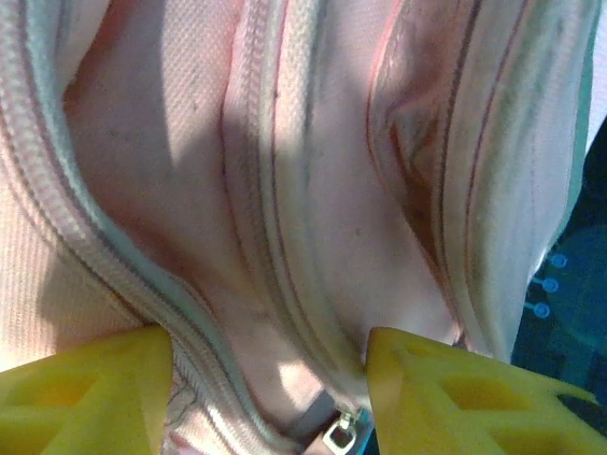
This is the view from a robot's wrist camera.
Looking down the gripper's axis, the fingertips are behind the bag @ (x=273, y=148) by 11 millimetres.
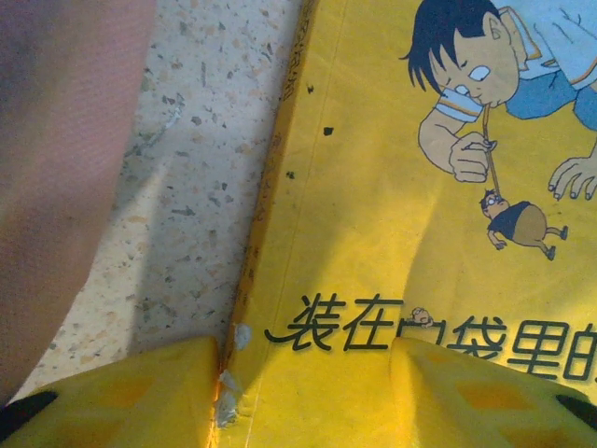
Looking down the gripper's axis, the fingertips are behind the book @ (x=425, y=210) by 21 millimetres.
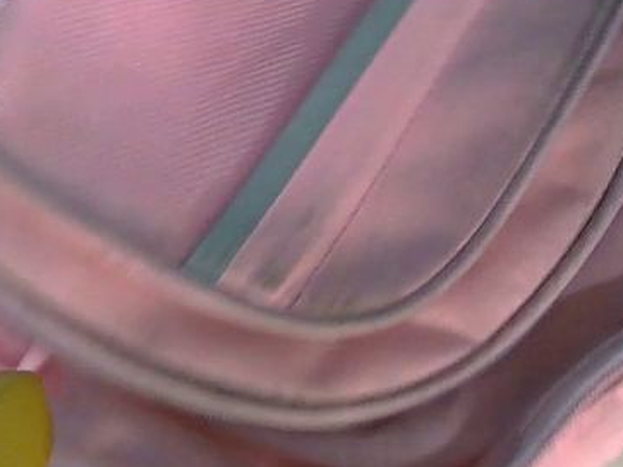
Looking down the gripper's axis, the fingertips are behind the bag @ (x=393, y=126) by 90 millimetres.
